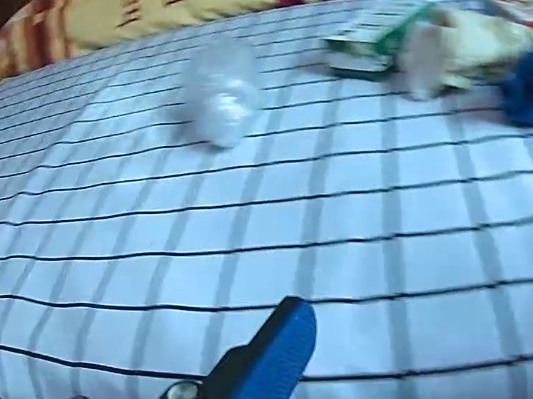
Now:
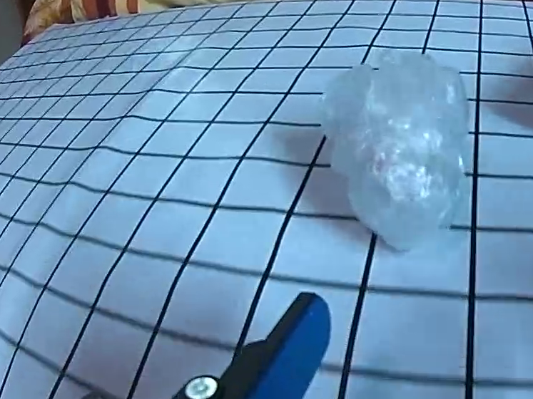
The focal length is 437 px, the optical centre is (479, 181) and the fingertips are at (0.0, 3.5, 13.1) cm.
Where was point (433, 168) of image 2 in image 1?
[235, 94]
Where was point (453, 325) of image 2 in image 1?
[240, 180]
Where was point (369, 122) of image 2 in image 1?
[199, 78]
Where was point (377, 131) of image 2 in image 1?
[203, 81]
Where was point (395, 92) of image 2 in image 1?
[216, 60]
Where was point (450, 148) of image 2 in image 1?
[248, 84]
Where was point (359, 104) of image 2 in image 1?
[197, 71]
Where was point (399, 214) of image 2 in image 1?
[215, 123]
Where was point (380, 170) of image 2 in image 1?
[205, 101]
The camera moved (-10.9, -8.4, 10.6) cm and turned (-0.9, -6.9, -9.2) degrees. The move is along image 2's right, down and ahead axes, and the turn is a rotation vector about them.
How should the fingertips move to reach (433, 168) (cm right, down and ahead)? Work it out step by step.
Same point in image 1: (235, 94)
Lens distortion: too large to triangulate
Estimated depth ~ 17.9 cm
Right of the camera = (x - centre x) * depth / focal length = (433 - 479) * 17.9 / 437 = -1.9 cm
Down from the camera = (y - centre y) * depth / focal length = (168 - 181) * 17.9 / 437 = -0.5 cm
Offset = (right, down, depth) - fingertips = (-1.9, -0.5, 17.9) - (0.0, 3.5, 13.1) = (-1.9, -4.0, 4.8) cm
If I closed now, would that point be between the fingertips? no
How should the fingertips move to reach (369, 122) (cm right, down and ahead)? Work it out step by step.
Same point in image 1: (199, 78)
Lens distortion: too large to triangulate
Estimated depth ~ 18.0 cm
Right of the camera ~ -4.7 cm
Down from the camera ~ -2.5 cm
Offset = (right, down, depth) - fingertips = (-4.7, -2.5, 18.0) - (0.0, 3.5, 13.1) = (-4.7, -6.0, 4.9) cm
If I closed now, would that point be between the fingertips? no
